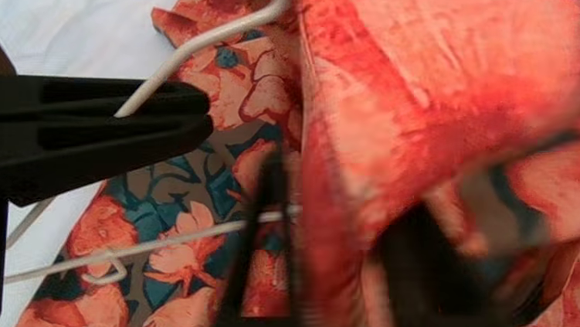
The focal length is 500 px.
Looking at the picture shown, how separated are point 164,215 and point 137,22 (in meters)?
0.18

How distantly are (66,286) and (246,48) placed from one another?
0.25 m

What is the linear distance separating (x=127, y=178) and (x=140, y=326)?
0.403ft

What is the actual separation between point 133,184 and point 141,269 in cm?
7.2

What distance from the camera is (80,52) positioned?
0.46 metres

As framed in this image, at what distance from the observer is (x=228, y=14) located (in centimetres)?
45.2

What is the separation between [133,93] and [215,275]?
240mm

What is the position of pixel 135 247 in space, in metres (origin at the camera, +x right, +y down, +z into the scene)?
(-0.124, 0.068, 0.396)

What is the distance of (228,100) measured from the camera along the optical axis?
0.43 m

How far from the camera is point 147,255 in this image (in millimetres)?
407

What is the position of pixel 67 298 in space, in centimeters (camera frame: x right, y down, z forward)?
(-18.4, 11.1, 40.4)

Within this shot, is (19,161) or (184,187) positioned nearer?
(19,161)

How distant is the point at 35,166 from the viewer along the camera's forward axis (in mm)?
164

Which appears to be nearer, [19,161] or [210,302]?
[19,161]

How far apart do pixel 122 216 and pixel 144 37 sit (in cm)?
16.6

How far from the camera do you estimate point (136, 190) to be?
421 mm

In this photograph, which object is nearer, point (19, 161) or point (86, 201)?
point (19, 161)

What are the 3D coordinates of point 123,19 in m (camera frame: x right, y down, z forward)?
(-0.156, -0.134, 0.467)

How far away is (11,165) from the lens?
0.16m

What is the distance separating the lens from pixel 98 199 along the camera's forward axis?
42.1 cm

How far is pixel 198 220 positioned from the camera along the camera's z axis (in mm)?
408
